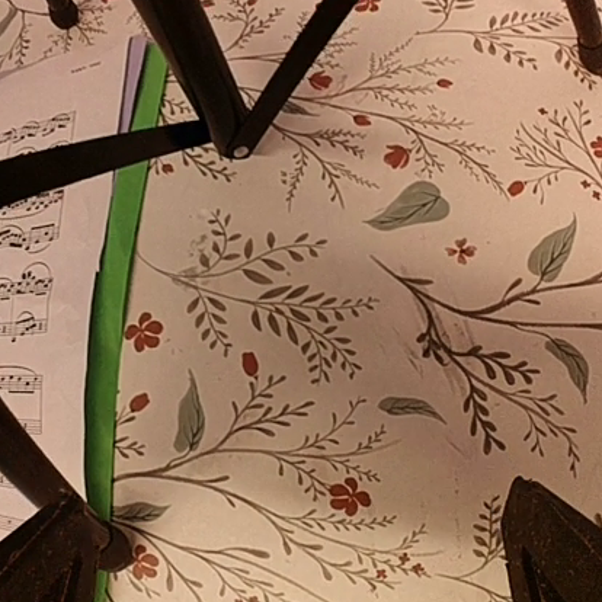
(1) How far is the tripod leg near [596, 50] in front of your fingers, counting only the direction they point?
Solution: Close to 14.3 centimeters.
(2) how much do we shift the wrist sideways to center the fingers on the tripod leg near [596, 50]
Solution: My estimate is 13.7 centimeters to the right.
(3) Robot self-check: advance 9 centimeters in gripper direction; still short of the page?
Solution: Yes.
(4) Must the end effector translate rightward to align with the page?
Solution: No.
